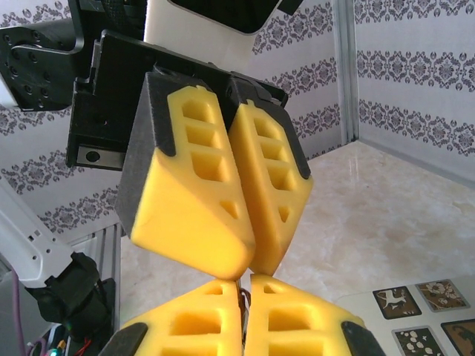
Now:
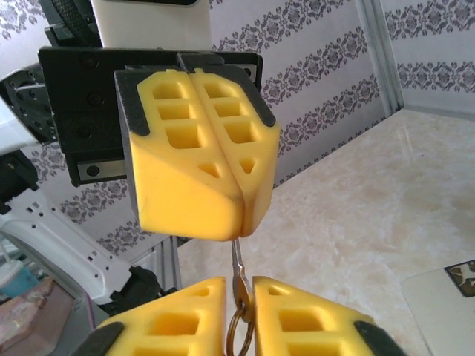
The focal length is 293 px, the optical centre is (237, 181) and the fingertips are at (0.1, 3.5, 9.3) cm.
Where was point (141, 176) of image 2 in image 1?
[154, 195]
